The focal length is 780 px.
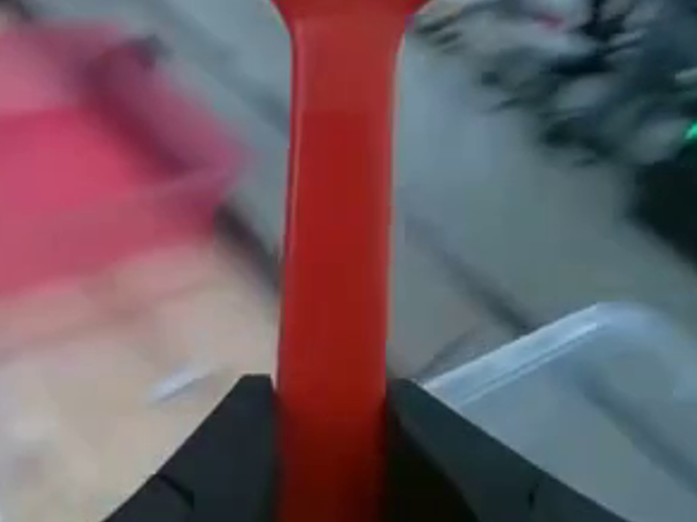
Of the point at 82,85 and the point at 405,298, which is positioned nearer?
the point at 82,85

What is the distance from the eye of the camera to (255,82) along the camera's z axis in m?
2.534

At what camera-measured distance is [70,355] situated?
0.439 m

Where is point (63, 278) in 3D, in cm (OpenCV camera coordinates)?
(-17.7, 1.1, 46.3)

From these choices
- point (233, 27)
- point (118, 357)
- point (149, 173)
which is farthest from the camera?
point (233, 27)

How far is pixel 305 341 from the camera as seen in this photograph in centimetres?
9.5

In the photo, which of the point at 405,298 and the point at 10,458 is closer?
the point at 10,458

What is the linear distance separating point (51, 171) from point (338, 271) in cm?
48.3

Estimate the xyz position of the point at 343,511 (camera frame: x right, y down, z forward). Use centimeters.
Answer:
(-0.1, 3.0, 9.2)

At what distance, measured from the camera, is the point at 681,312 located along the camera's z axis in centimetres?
240.4

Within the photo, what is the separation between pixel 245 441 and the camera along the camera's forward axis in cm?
8.2

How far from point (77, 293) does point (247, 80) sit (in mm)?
2154

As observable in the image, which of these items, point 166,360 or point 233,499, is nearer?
point 233,499

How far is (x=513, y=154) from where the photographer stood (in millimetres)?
2845

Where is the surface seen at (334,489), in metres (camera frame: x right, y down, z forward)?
(-0.002, 0.027, 0.092)

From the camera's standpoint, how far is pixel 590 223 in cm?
264.6

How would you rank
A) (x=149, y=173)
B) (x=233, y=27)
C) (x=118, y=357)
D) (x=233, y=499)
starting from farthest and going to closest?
(x=233, y=27)
(x=149, y=173)
(x=118, y=357)
(x=233, y=499)

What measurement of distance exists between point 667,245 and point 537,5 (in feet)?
4.819

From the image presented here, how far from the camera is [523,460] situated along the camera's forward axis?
82mm

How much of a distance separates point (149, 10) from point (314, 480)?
2.762m

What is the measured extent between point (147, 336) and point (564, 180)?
2525 millimetres

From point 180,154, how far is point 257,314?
0.444 feet

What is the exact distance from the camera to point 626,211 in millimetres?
2791
